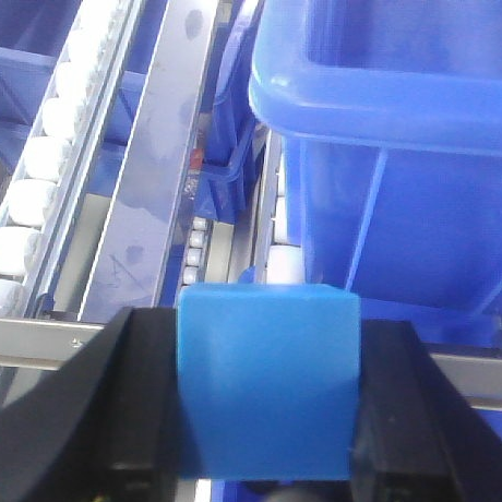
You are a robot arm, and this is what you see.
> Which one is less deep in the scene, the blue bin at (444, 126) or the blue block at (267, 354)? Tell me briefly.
The blue block sits closer.
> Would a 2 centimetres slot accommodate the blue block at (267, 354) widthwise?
no
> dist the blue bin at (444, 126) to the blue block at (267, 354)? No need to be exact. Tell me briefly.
roughly 10 centimetres
